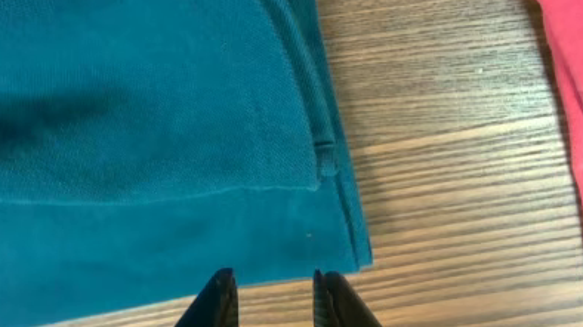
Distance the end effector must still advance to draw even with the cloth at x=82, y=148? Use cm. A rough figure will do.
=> 9 cm
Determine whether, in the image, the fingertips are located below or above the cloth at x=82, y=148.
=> below
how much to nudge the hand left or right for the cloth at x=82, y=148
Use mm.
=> 77 mm to the left
